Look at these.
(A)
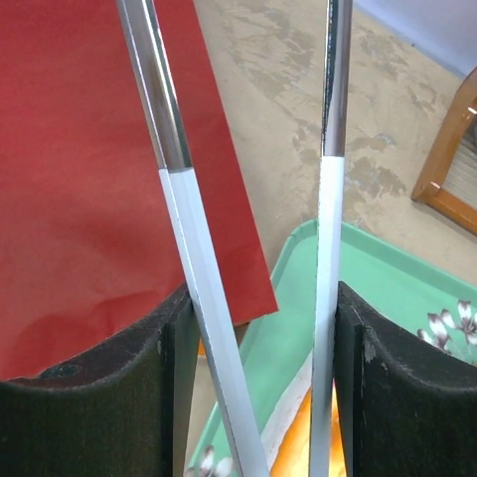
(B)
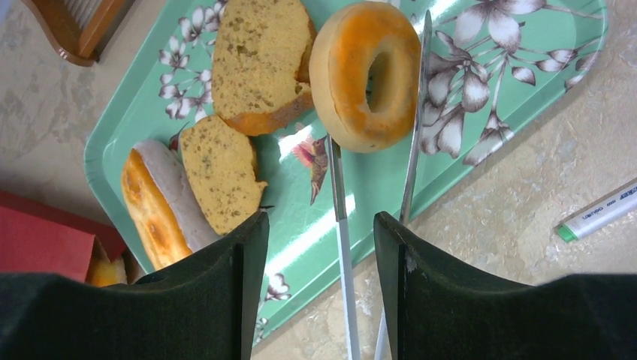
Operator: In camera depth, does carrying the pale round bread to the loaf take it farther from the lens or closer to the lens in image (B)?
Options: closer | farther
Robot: farther
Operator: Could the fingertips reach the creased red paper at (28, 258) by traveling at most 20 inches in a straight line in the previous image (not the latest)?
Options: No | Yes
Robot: Yes
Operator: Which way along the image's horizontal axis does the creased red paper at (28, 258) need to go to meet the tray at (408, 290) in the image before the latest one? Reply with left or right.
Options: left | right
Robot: right
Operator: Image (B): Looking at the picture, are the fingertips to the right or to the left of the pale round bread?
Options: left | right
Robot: left
